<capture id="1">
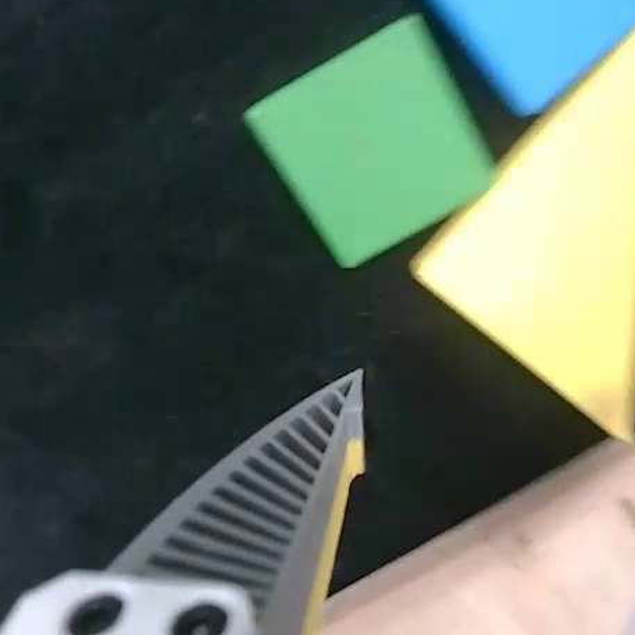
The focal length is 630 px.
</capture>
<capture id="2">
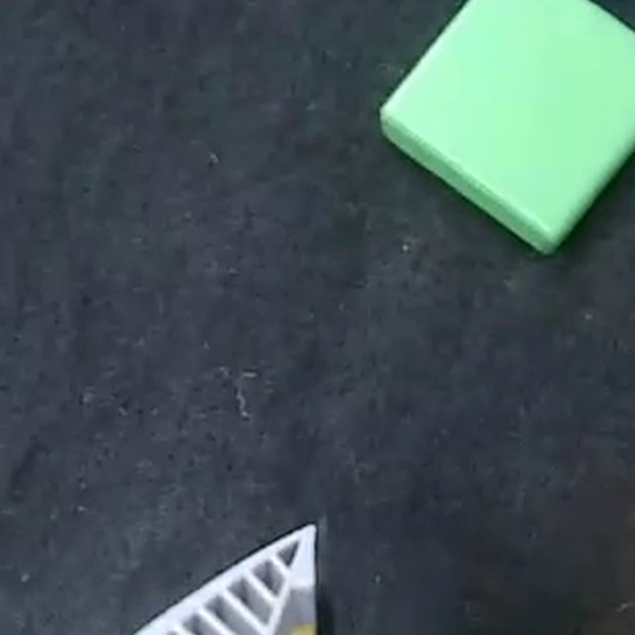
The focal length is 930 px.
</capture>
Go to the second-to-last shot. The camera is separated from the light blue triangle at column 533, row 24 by 5 inches.
